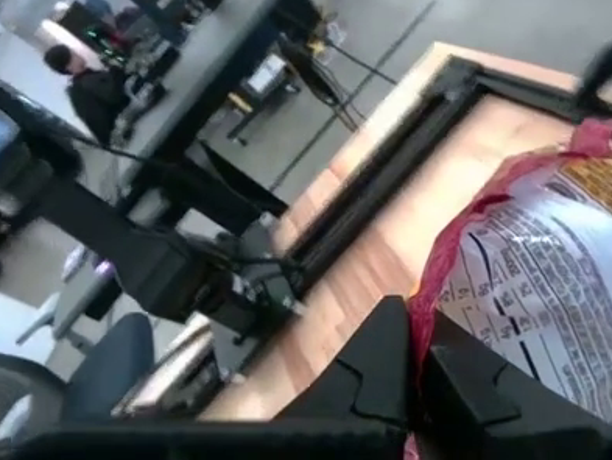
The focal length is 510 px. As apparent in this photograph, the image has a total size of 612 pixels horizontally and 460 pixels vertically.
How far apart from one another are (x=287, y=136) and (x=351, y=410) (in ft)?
10.684

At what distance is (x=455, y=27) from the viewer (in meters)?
2.529

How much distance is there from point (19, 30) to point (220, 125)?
4.958 feet

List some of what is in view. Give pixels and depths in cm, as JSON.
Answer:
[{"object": "snack bag", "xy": [595, 301], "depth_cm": 10.0}]

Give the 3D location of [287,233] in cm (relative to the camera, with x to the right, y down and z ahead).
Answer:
(-2.4, 0.4, 68.7)

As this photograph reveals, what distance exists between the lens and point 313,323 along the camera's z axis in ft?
1.785

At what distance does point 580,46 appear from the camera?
5.715ft

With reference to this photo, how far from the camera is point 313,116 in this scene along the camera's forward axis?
310.7cm

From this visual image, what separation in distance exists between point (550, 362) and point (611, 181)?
0.049 meters

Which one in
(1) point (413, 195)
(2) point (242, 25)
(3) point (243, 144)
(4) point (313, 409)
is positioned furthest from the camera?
(3) point (243, 144)

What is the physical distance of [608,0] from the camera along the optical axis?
1753 millimetres

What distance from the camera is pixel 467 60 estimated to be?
0.555 metres

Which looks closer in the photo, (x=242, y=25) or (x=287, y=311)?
(x=287, y=311)

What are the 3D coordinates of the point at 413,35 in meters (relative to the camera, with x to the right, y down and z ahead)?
(0.597, -1.081, 2.756)

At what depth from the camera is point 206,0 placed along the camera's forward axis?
123.6cm

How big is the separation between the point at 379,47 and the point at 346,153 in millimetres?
2446

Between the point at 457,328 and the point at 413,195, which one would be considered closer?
the point at 457,328

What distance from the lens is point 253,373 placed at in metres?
0.579
